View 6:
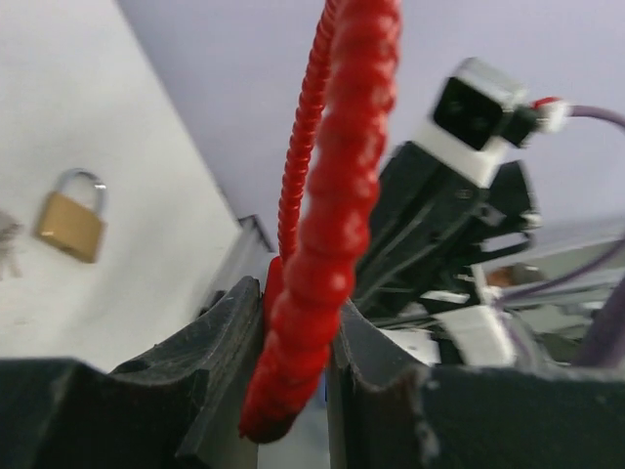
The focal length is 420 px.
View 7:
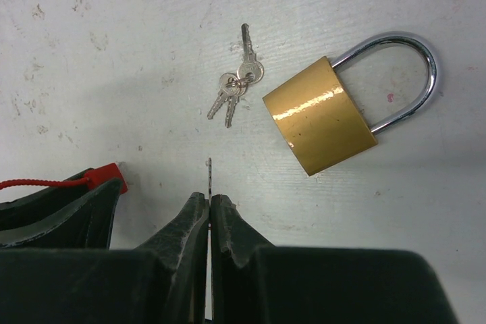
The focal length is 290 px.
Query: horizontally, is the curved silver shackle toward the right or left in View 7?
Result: Right.
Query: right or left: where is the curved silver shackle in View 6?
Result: Left.
